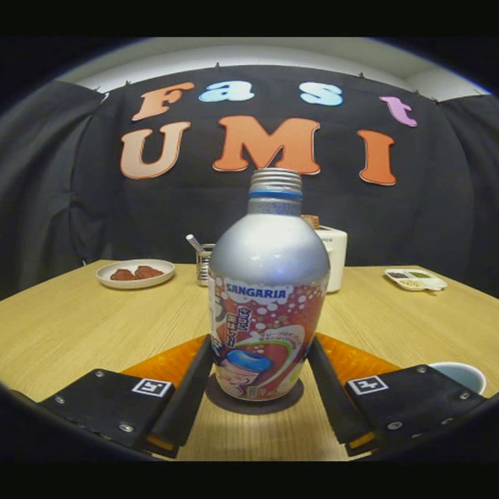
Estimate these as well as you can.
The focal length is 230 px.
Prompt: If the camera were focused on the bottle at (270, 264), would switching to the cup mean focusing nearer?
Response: no

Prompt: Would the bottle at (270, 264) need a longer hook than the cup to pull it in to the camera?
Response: no

